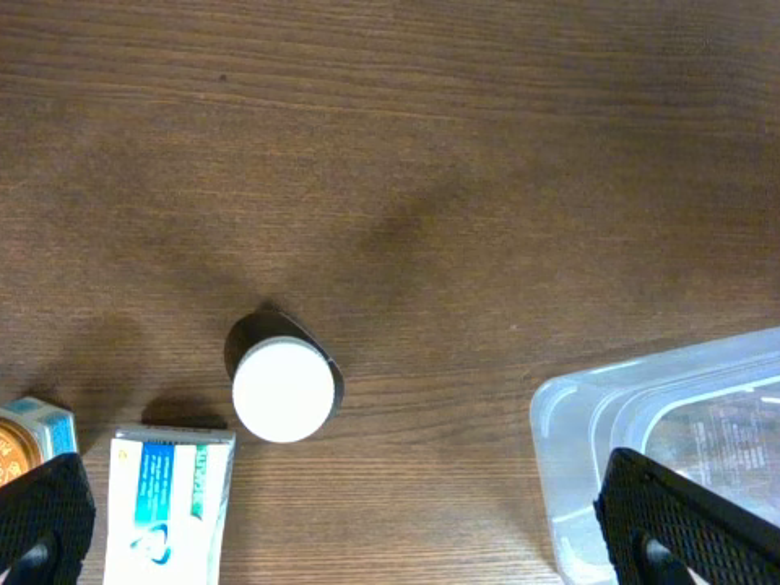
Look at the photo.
<question>What is the current distance between the fingertips and the small jar @ 18,436 (cm)? Just the number.</question>
<answer>16.9</answer>
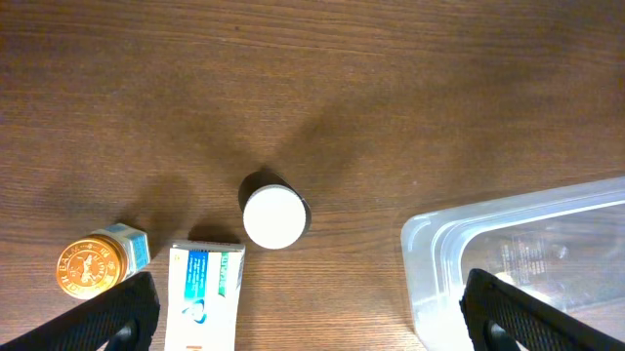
<question>What is the current distance between the fingertips and the small jar @ 107,256 (cm)? Just the number.</question>
<answer>16.5</answer>
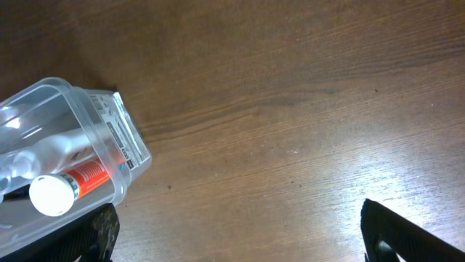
<question>What is the current distance between the fingertips and the white bottle (cm)? Just the number.</question>
<answer>20.2</answer>
